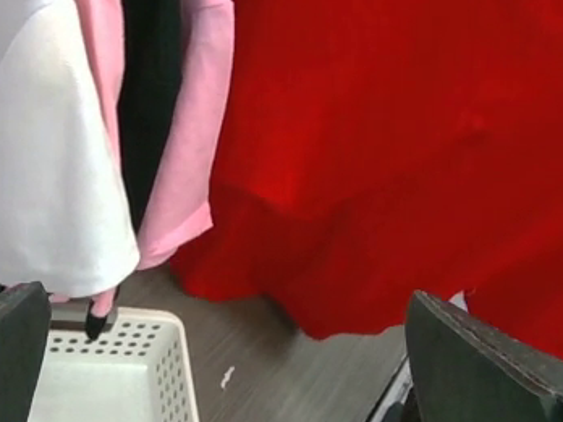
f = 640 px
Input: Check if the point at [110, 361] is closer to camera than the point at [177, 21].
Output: no
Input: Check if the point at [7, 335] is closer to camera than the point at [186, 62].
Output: yes
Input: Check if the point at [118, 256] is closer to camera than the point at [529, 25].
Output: yes
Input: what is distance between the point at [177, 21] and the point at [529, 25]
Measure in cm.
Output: 20.7 cm
